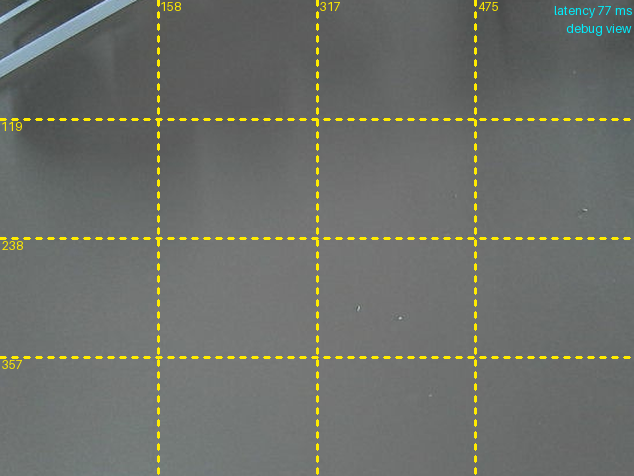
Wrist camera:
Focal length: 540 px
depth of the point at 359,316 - 35 cm
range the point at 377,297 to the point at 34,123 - 25 cm
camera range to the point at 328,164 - 35 cm
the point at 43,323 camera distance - 35 cm
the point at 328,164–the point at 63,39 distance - 19 cm
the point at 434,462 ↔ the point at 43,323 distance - 26 cm
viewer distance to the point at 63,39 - 36 cm
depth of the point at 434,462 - 34 cm
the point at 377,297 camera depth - 35 cm
